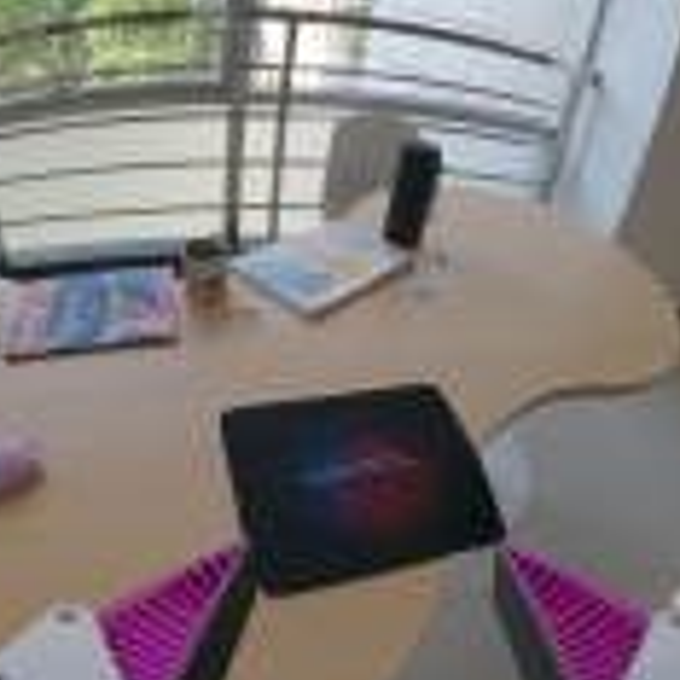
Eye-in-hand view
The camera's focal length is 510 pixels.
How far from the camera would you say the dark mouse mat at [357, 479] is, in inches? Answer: 22.1 inches.
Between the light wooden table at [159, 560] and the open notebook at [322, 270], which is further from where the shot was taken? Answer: The open notebook.
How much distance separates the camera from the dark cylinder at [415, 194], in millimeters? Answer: 947 millimeters.
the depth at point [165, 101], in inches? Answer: 71.4 inches.
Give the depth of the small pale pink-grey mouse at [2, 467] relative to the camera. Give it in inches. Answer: 18.4 inches.
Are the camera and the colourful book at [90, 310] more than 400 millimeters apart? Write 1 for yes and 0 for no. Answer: 1
